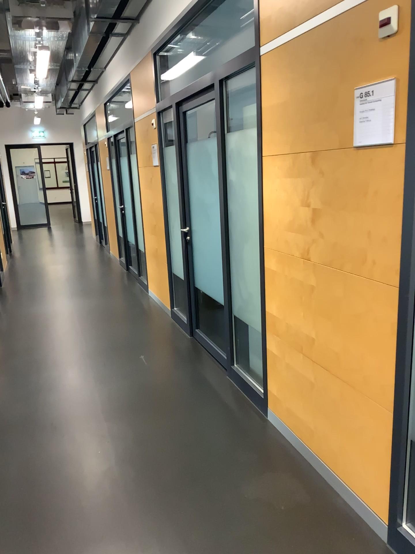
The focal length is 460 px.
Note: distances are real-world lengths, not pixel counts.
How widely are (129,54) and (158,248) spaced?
206 centimetres

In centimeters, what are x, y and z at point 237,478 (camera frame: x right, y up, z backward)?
(16, -103, -229)

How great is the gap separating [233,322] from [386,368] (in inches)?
87.8

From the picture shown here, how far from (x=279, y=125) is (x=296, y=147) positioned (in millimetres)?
195

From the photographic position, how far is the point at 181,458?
245 cm

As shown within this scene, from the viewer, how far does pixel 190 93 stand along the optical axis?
11.4 feet

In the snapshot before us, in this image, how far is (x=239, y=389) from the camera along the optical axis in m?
3.17

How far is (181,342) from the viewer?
4086 millimetres

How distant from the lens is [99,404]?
3.05 metres

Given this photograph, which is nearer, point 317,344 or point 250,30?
point 317,344

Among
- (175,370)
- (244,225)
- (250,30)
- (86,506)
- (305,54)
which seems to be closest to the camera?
(305,54)

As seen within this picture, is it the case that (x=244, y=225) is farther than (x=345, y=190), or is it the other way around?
(x=244, y=225)

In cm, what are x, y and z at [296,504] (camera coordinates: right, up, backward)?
(41, -107, -210)

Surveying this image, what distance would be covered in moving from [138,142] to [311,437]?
3629 millimetres

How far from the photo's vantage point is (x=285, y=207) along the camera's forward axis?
2.33 m

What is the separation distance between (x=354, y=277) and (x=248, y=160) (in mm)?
1332

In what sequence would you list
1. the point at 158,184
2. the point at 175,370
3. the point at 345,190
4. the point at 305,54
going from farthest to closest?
the point at 158,184
the point at 175,370
the point at 305,54
the point at 345,190

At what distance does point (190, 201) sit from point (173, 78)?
3.47 feet

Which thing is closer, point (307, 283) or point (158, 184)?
point (307, 283)

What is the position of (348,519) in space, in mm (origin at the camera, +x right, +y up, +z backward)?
(618, -1084, -2006)

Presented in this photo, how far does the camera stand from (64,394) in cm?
321

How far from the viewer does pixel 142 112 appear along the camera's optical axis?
15.5 feet

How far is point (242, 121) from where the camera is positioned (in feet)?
9.71
